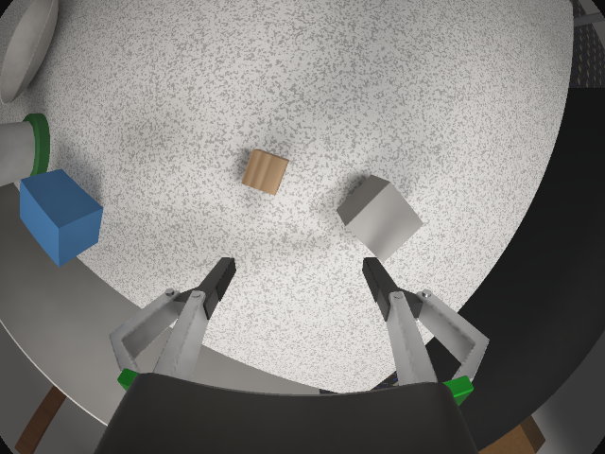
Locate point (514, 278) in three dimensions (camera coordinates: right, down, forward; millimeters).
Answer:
(418, 102, 305)

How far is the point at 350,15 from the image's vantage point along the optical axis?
0.382ft

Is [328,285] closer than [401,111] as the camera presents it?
No

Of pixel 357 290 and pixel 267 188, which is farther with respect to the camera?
pixel 357 290

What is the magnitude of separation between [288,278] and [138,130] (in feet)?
0.58

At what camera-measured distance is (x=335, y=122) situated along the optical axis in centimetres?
14.6

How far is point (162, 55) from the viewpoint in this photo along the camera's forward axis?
0.12 metres

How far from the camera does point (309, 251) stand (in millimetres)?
178

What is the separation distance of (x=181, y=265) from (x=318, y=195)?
5.25 inches

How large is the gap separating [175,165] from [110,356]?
0.932 feet

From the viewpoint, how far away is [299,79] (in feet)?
0.45

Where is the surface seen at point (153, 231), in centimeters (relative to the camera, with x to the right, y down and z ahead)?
(-13.0, 0.4, 17.1)

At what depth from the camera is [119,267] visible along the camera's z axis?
184 mm

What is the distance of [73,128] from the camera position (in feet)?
0.44

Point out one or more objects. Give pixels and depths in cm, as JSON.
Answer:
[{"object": "block", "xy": [379, 217], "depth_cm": 13.0}]

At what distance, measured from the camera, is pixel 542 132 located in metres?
0.14

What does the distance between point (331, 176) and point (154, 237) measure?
159 millimetres

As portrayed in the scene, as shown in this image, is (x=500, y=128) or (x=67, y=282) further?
(x=67, y=282)
